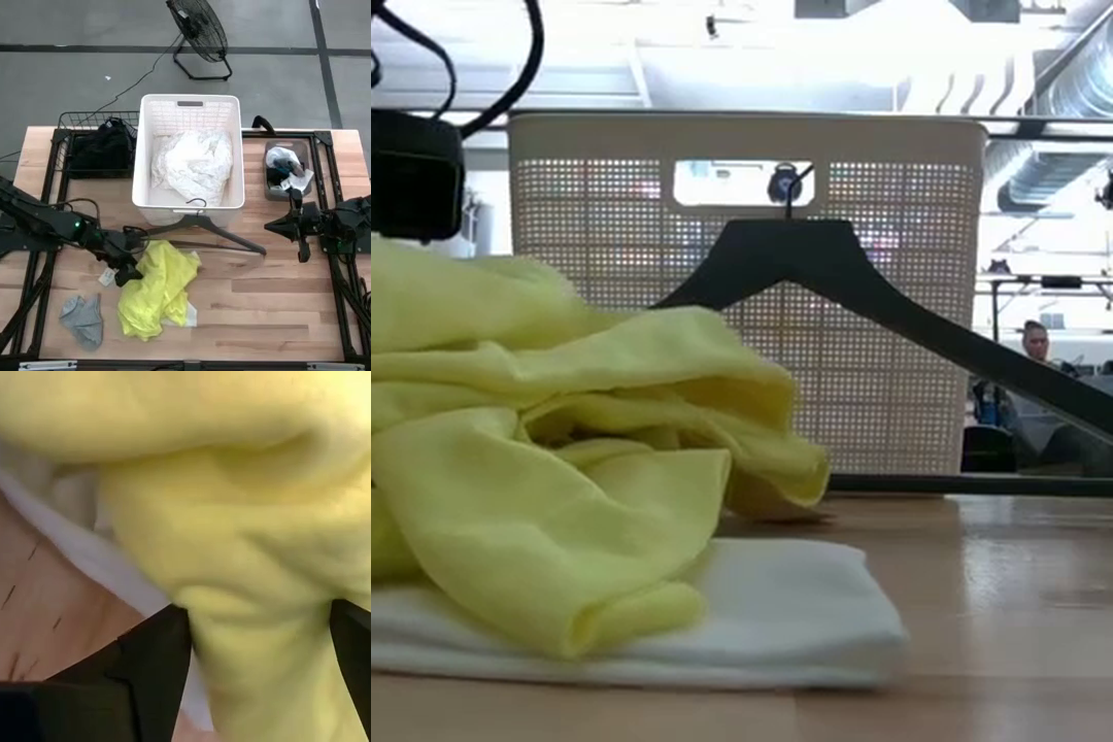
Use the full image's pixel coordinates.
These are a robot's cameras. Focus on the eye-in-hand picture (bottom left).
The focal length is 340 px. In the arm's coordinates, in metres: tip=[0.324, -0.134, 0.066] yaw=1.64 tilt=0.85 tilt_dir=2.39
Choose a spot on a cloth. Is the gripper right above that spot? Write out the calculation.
Cloth: pixel (260, 628)
Going straight down, the gripper lands at: (262, 617)
Gap right in the picture ~ -0.006 m
Gap up in the picture ~ -0.003 m
Picture right, in the arm's axes = (cos(yaw), sin(yaw)) = (cos(1.64), sin(1.64)) = (-0.069, 0.998)
Picture up, in the arm's axes = (-sin(yaw), cos(yaw)) = (-0.998, -0.069)
Move = gap right * picture right + gap up * picture up = -0.006 * (-0.069, 0.998) + (-0.003) * (-0.998, -0.069) = (0.003, -0.006) m
Goal = tip + move = (0.324, -0.134) + (0.003, -0.006) = (0.327, -0.140) m
Distance to move = sqrt(0.003**2 + (-0.006)**2) = 0.007 m
Lined up (within 0.02 m)? 0.007 < 0.02, so yes
